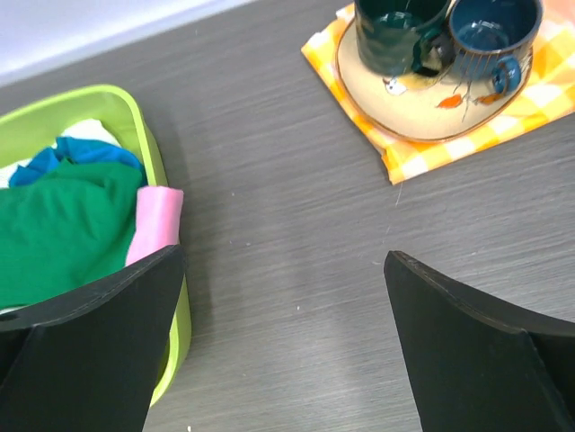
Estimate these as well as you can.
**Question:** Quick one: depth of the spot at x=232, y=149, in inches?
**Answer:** 17.1

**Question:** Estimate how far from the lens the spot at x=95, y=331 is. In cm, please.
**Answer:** 8.3

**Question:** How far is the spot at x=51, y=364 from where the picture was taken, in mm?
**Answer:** 68

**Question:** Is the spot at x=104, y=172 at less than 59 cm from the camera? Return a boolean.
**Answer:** true

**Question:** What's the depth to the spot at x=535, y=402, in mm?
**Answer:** 62

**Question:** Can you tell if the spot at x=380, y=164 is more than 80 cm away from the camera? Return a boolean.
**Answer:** false

